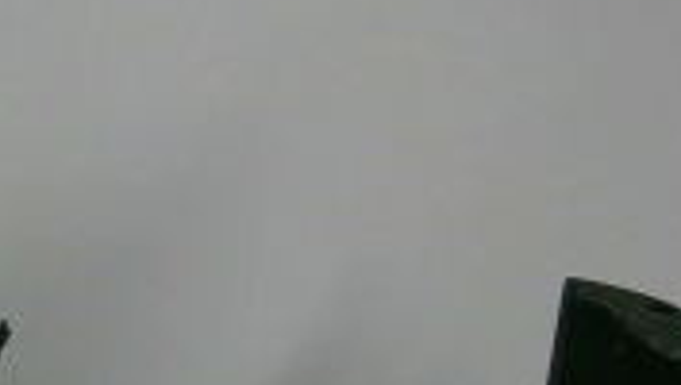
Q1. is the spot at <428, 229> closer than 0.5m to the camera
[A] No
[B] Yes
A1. [B]

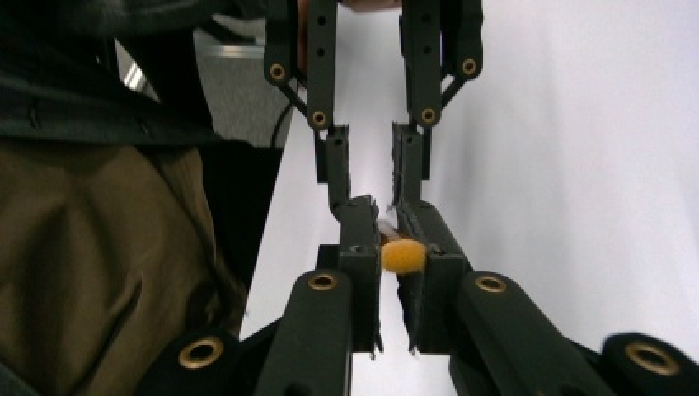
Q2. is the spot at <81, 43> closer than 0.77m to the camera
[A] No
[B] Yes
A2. [B]

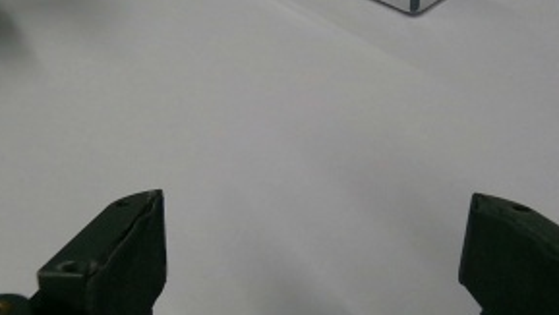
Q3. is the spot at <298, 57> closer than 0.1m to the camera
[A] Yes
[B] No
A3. [B]

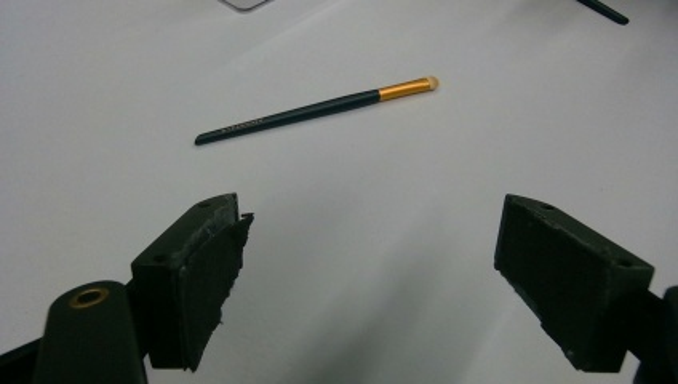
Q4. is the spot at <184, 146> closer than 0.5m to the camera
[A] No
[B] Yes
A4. [B]

